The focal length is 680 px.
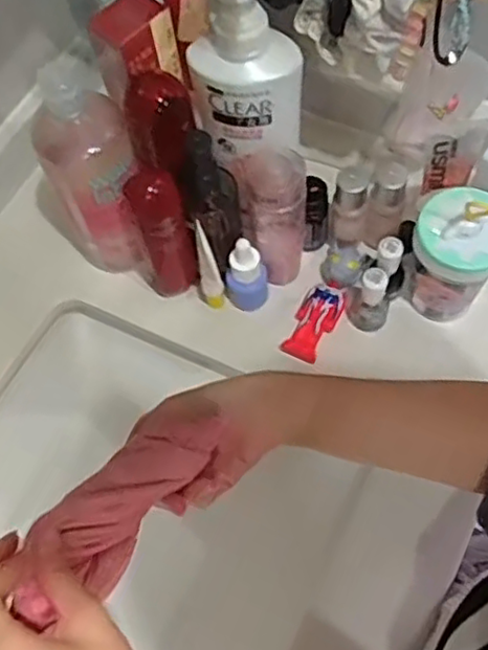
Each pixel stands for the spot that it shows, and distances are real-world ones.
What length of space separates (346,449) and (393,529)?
0.191 m

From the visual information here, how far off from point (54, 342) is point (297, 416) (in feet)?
0.971

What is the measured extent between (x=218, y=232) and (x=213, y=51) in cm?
13.0

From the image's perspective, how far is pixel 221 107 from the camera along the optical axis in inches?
19.44

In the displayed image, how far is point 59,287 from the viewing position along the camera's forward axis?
0.598 metres

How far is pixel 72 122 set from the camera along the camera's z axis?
492 millimetres

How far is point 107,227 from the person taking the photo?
550 millimetres

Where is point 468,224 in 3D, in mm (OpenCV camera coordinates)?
(157, -70, 479)

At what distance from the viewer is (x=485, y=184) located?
0.514 metres

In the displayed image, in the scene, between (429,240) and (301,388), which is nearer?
(301,388)

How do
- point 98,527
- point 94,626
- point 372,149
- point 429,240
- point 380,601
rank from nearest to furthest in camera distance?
point 94,626 → point 98,527 → point 429,240 → point 380,601 → point 372,149

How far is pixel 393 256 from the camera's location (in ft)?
1.732

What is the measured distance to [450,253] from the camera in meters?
0.481

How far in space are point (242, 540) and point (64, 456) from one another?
0.655 feet

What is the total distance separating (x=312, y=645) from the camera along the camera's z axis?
0.456 meters

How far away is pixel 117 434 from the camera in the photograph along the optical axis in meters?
0.682

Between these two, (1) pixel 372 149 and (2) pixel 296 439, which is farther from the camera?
(1) pixel 372 149

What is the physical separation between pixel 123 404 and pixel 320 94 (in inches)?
13.95

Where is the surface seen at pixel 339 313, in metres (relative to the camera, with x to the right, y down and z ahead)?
(0.078, -0.009, 0.558)

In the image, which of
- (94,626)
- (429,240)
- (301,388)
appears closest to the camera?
(94,626)

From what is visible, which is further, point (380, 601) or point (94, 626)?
point (380, 601)

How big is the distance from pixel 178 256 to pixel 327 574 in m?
0.299

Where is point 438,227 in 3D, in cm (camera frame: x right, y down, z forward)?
(13.9, -6.9, 49.0)
